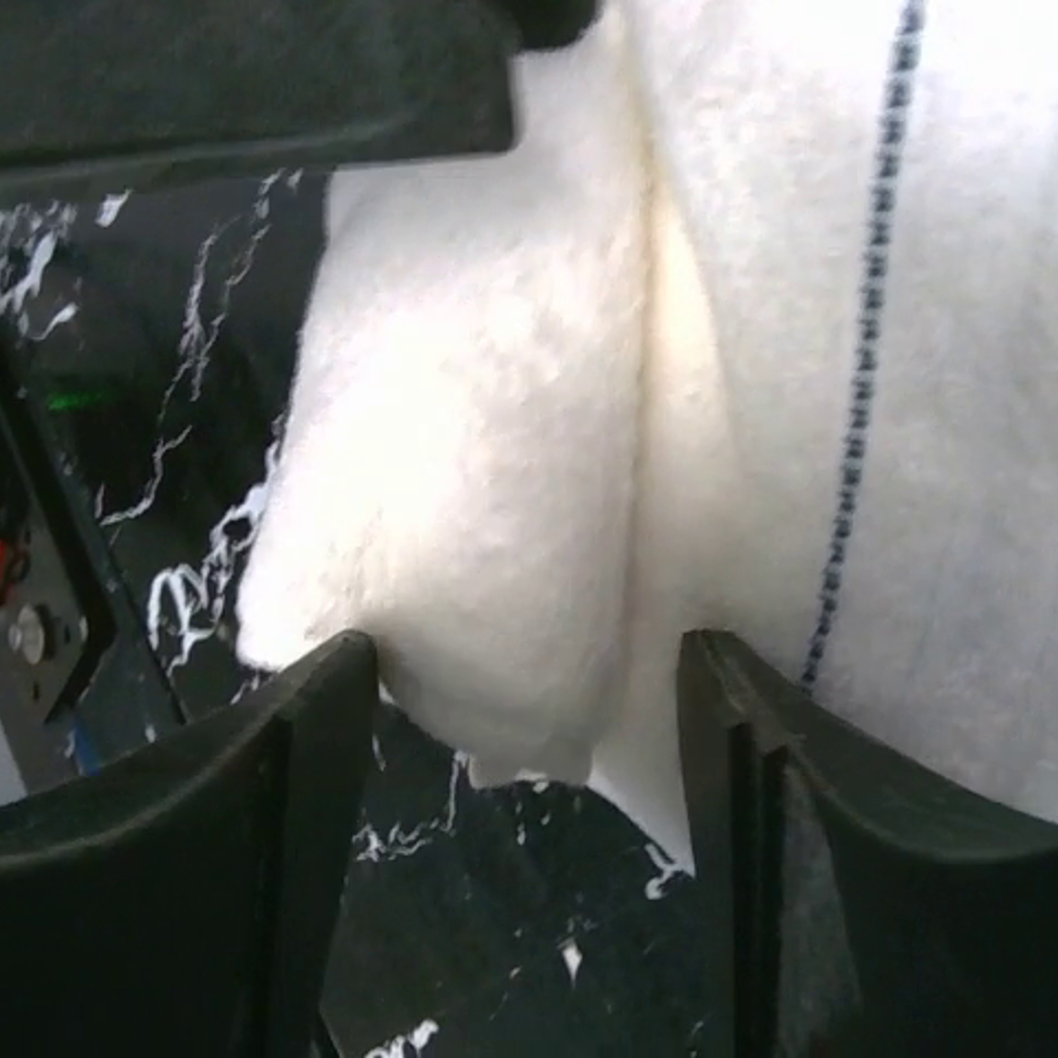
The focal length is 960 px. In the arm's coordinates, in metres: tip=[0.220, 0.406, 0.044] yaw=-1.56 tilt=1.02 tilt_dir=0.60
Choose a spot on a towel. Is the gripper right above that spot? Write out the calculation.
Towel: pixel (1001, 406)
Where the gripper would land: (525, 648)
Offset right in the picture ≈ 0.063 m
Offset up in the picture ≈ 0.036 m
Picture right, in the arm's axes = (cos(yaw), sin(yaw)) = (cos(-1.56), sin(-1.56)) = (0.011, -1.000)
Picture up, in the arm's axes = (-sin(yaw), cos(yaw)) = (1.000, 0.011)
Move = offset right × picture right + offset up × picture up = 0.063 × (0.011, -1.000) + 0.036 × (1.000, 0.011) = (0.037, -0.063) m
Goal = tip + move = (0.220, 0.406) + (0.037, -0.063) = (0.257, 0.343) m
Distance to move = √(0.037² + (-0.063)²) = 0.073 m
Lined up (within 0.02 m)? 0.073 ≥ 0.02, so no
